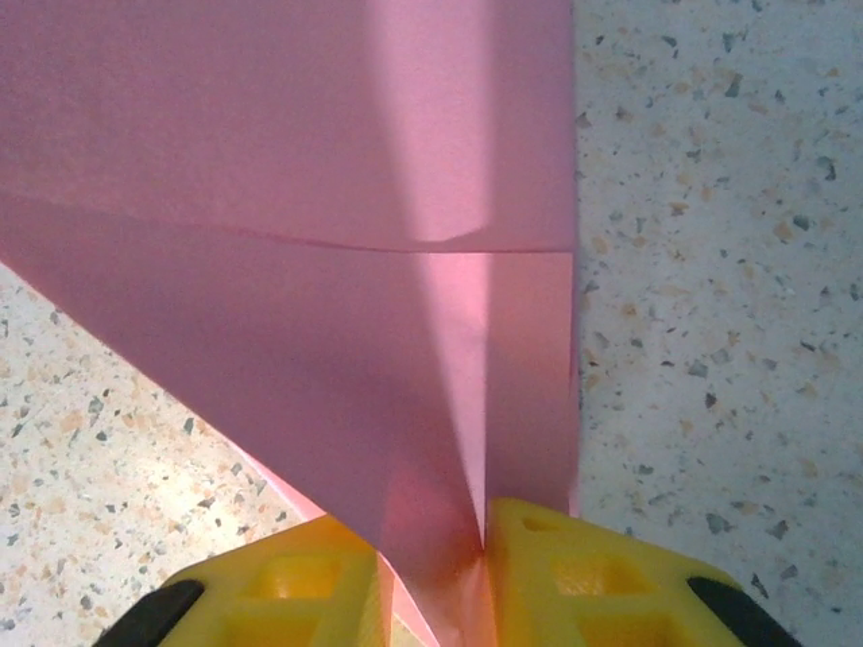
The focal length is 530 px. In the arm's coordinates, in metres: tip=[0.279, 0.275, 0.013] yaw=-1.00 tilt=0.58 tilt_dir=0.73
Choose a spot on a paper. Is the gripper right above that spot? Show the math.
Paper: pixel (301, 205)
Where the gripper would land: (441, 524)
Gap right in the image ≈ -0.025 m
Gap up in the image ≈ 0.056 m
Image right, in the arm's axes = (cos(yaw), sin(yaw)) = (cos(-1.00), sin(-1.00)) = (0.540, -0.841)
Image up, in the arm's axes = (-sin(yaw), cos(yaw)) = (0.841, 0.540)
Move = gap right × image right + gap up × image up = -0.025 × (0.540, -0.841) + 0.056 × (0.841, 0.540) = (0.034, 0.051) m
New position = tip + move = (0.279, 0.275) + (0.034, 0.051) = (0.313, 0.326) m
Length of the move = √(0.034² + 0.051²) = 0.061 m
Lined up (within 0.02 m)? 0.061 ≥ 0.02, so no
